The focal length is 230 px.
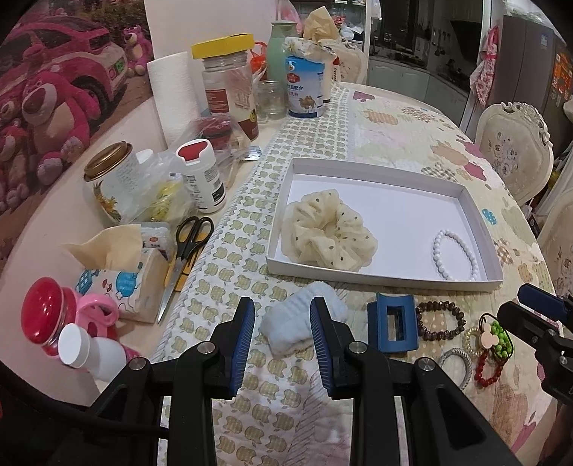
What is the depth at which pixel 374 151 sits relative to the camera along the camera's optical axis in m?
0.458

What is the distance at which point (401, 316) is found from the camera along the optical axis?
212 mm

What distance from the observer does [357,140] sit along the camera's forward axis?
1.594 feet

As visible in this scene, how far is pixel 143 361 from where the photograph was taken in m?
0.061

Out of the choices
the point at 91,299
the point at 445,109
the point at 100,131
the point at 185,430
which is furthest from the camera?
the point at 445,109

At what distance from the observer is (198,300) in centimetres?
25.1

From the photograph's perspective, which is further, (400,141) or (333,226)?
(400,141)

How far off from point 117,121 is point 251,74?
286 millimetres

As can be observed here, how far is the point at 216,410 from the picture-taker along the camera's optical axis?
171mm

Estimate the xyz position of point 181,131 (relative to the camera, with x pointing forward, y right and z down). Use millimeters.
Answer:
(386, -203, -200)

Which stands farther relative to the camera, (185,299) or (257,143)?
(257,143)

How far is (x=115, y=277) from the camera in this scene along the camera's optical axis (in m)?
0.219

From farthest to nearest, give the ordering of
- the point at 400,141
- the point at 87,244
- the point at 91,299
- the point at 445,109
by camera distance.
the point at 445,109
the point at 400,141
the point at 87,244
the point at 91,299

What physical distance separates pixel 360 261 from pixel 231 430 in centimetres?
23.5

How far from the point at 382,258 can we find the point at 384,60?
3.376 metres

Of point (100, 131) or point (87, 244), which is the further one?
point (100, 131)

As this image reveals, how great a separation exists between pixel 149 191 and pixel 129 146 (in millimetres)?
73

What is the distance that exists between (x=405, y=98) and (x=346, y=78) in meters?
0.678

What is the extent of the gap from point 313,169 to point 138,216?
29.0cm

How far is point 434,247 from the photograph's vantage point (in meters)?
0.283

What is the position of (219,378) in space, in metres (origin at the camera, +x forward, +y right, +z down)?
(0.063, -0.022, 0.048)

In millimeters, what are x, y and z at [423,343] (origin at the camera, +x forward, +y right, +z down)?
(207, 157, 123)

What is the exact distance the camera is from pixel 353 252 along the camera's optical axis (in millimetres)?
261
